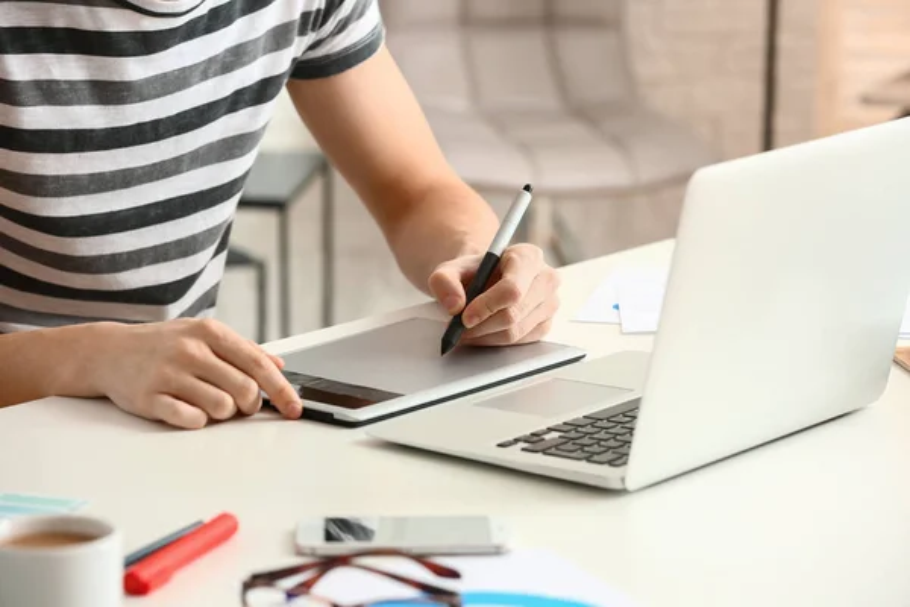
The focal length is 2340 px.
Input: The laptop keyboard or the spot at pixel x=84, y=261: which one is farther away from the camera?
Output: spot at pixel x=84, y=261
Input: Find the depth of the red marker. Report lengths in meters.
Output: 1.36
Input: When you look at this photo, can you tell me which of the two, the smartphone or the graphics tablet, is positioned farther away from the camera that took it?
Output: graphics tablet
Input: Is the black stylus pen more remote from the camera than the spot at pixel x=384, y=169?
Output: no
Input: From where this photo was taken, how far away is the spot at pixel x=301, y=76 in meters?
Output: 2.21
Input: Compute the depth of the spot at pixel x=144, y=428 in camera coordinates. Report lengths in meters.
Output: 1.61
